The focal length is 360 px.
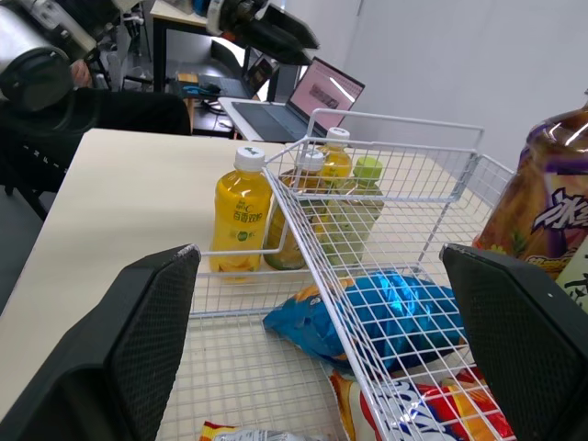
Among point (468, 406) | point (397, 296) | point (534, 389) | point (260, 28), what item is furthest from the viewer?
point (260, 28)

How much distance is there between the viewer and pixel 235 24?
1.176 ft

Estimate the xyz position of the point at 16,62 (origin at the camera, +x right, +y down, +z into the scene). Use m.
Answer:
(-0.223, -0.127, 0.285)

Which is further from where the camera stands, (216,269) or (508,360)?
(216,269)

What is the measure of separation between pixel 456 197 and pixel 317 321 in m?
0.202

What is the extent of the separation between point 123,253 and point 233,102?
999 millimetres

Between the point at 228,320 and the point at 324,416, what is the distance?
0.426ft

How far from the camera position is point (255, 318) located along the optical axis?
0.369 m

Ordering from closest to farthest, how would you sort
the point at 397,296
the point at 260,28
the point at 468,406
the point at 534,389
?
1. the point at 534,389
2. the point at 468,406
3. the point at 397,296
4. the point at 260,28

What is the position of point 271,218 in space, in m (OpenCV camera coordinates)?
(-0.028, -0.004, 0.408)

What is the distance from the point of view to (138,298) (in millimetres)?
66

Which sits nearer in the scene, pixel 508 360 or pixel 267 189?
pixel 508 360

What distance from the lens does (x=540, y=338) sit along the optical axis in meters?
0.064

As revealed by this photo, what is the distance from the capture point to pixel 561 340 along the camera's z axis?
0.060 meters

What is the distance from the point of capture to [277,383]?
12.17 inches

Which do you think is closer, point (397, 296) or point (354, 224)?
point (397, 296)

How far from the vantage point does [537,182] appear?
0.199 m

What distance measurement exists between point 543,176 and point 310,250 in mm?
136

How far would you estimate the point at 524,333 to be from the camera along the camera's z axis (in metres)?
0.069

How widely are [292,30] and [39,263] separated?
359 millimetres

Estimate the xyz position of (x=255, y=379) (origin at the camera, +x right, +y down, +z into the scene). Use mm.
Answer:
(-35, 137, 309)

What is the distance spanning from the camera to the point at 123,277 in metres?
0.072
